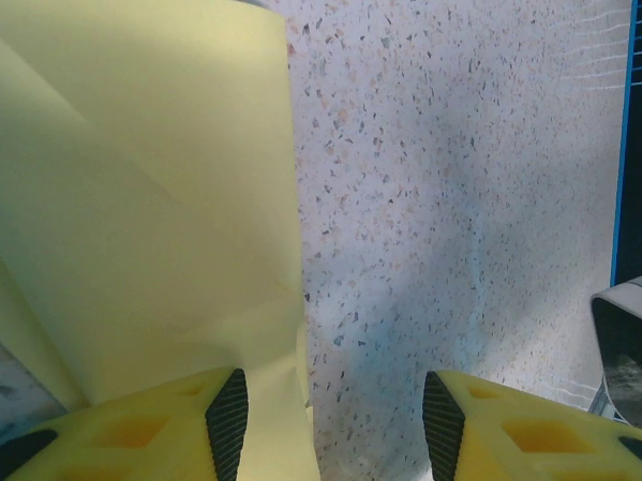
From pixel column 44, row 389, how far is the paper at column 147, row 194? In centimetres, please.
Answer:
About 3.8 cm.
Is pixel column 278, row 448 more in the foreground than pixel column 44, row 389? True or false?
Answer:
False.
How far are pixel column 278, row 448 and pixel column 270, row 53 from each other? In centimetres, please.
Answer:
About 10.2 cm.
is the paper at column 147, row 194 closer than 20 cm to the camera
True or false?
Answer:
True.
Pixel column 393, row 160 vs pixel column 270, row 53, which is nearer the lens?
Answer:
Pixel column 270, row 53.
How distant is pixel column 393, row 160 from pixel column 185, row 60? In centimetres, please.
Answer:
About 8.0 cm.
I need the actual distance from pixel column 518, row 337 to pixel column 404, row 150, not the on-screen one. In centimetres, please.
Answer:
About 17.1 cm.
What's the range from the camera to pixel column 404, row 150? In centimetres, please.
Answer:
About 14.5 cm.
